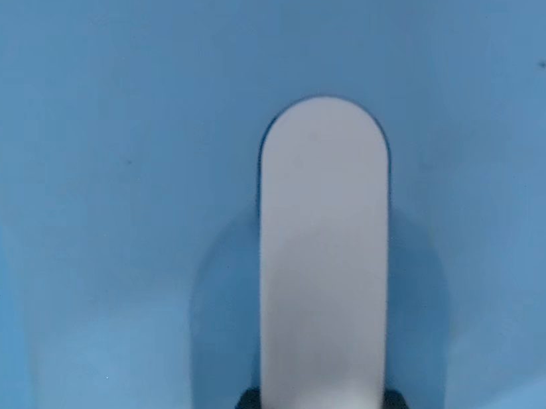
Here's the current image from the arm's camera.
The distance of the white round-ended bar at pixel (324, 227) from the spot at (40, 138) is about 5.5 centimeters.
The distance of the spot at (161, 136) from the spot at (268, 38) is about 2.6 centimeters.
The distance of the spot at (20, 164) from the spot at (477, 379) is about 9.8 centimeters.
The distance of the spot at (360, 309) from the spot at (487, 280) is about 2.6 centimeters.
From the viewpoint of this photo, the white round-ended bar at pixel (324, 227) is 8.5 centimeters away.
